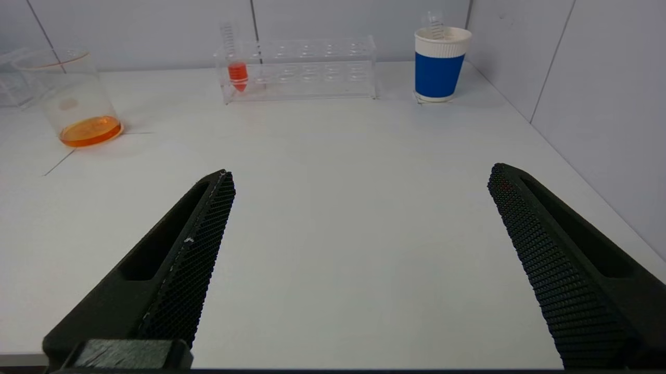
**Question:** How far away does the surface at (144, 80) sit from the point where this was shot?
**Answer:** 24.8 inches

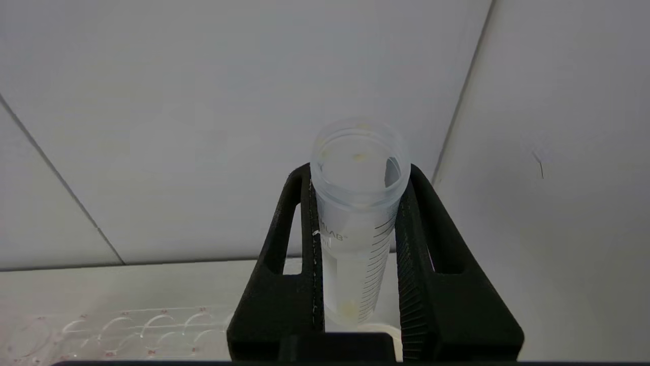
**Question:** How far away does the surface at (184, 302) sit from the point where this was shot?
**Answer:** 15.5 inches

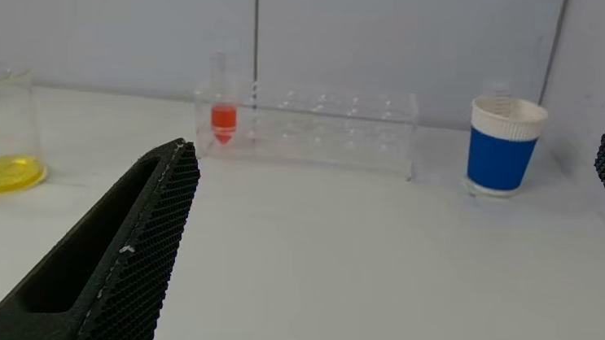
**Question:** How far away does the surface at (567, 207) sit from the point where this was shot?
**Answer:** 20.9 inches

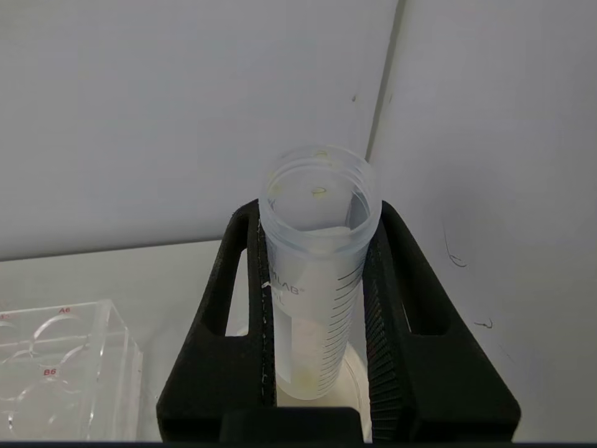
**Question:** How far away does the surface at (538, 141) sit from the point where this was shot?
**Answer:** 6.3 inches

